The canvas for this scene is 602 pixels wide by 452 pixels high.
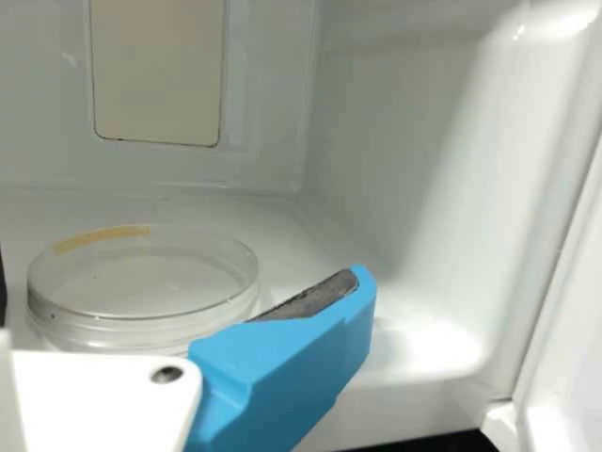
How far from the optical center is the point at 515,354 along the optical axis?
6.94 inches

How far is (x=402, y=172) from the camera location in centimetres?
24.0

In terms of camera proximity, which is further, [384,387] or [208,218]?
[208,218]

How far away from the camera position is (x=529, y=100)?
158 mm

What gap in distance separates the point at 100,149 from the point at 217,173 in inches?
3.74

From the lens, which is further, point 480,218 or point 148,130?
point 148,130

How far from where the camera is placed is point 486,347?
17.6 cm

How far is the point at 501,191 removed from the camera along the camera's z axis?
170mm

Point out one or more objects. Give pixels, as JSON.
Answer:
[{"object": "petri dish", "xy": [142, 287]}]

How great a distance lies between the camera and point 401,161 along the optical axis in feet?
0.793

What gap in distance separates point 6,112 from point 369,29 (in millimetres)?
278

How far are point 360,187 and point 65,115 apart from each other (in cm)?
23.7

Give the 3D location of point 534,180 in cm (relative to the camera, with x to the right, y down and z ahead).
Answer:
(8.6, -1.6, 15.6)

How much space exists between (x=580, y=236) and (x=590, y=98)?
4.8cm

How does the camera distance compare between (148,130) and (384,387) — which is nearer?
(384,387)

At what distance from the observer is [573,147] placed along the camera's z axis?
5.87 inches

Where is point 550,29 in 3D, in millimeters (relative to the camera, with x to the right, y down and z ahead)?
(88, -69, 150)

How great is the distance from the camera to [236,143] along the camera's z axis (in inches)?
14.39
